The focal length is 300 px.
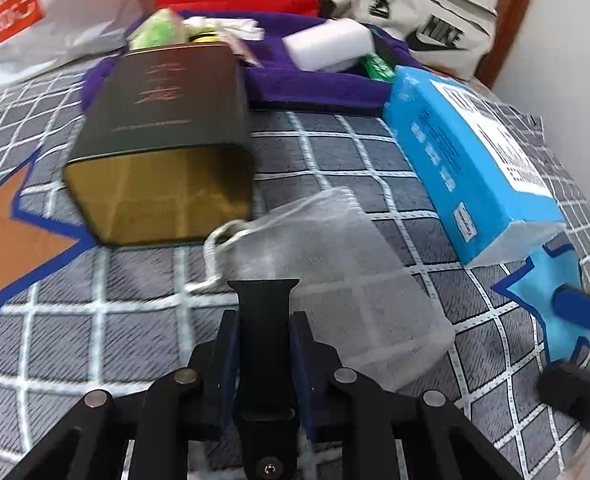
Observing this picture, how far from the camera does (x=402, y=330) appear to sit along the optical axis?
0.445 feet

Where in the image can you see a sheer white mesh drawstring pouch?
(345, 277)

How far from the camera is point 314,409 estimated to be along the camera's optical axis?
7.0 cm

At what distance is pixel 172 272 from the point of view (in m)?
0.130

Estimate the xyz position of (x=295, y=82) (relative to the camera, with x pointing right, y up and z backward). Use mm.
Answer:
(3, 118, -200)

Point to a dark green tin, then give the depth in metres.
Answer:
(167, 138), 0.093 metres

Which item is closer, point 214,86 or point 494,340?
point 214,86

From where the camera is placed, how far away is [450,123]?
162 millimetres

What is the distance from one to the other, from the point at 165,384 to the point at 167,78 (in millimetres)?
131

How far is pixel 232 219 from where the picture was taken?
0.134m

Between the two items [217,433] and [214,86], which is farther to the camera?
[214,86]

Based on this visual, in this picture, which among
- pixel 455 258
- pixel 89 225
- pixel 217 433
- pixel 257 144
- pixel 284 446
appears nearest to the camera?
pixel 217 433

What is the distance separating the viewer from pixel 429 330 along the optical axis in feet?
0.451

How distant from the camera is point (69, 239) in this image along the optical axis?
0.124 metres

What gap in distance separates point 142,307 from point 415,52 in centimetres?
49.6

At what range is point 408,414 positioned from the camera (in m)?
0.068

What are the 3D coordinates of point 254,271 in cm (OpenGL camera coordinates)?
(-1.9, -1.5, -13.9)

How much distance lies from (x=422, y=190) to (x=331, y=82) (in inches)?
4.23

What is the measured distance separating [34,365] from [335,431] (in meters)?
0.131

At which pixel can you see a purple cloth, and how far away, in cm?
[316,80], 20.3 cm

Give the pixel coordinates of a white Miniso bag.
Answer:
[28,4]

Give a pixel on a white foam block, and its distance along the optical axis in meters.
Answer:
(328,44), 0.240 meters
